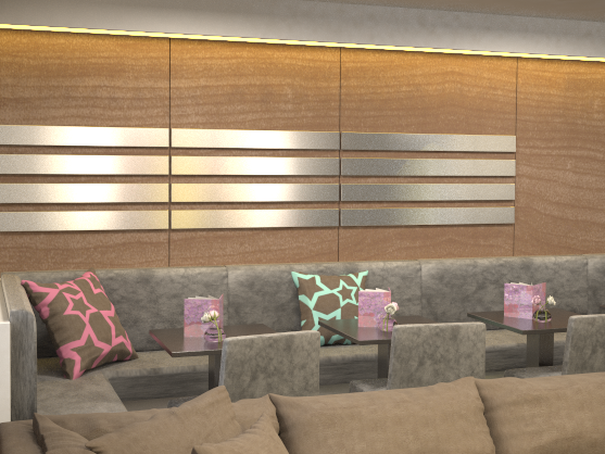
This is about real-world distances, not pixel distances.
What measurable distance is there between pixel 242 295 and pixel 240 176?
2.02 ft

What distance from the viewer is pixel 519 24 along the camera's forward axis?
5.17m

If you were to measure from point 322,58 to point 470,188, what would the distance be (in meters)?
1.12

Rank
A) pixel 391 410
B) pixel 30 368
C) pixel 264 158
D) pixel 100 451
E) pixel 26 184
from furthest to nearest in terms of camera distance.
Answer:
pixel 264 158 → pixel 26 184 → pixel 30 368 → pixel 391 410 → pixel 100 451

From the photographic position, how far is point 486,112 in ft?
17.5

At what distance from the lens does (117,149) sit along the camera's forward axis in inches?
186

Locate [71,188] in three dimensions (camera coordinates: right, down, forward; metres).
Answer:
(-1.11, -0.19, 4.64)

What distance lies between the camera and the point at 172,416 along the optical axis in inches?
103

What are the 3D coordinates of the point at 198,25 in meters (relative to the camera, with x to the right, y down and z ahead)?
(-0.50, -0.97, 4.61)

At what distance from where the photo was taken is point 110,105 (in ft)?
15.4

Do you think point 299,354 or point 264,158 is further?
point 264,158

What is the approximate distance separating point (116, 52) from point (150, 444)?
2630mm

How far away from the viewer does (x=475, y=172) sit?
533 centimetres

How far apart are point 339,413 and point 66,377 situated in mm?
1633

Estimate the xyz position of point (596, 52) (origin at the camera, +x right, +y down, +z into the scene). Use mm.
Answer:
(1662, -984, 5333)

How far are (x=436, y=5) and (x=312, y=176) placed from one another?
1.09m

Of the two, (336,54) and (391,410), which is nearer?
(391,410)

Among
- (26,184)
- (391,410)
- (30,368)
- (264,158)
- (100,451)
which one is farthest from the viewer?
(264,158)

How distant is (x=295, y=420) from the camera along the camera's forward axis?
9.44ft

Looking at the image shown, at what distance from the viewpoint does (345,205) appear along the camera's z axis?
512 cm

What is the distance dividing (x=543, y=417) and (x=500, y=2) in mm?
2400

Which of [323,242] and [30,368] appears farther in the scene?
[323,242]

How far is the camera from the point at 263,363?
3457 millimetres
